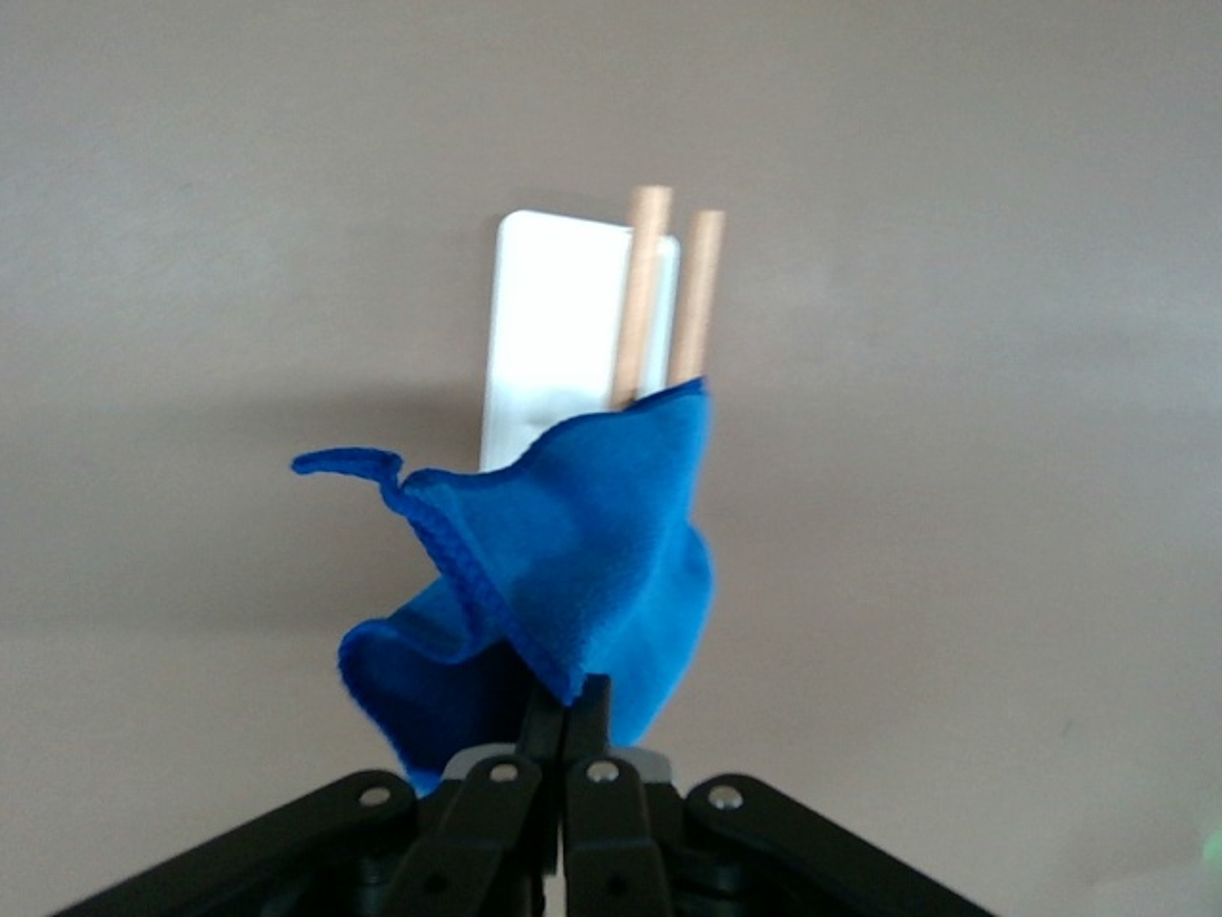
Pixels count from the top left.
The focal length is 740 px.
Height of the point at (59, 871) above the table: 0.0 centimeters
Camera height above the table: 43.5 centimeters
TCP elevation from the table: 29.0 centimeters
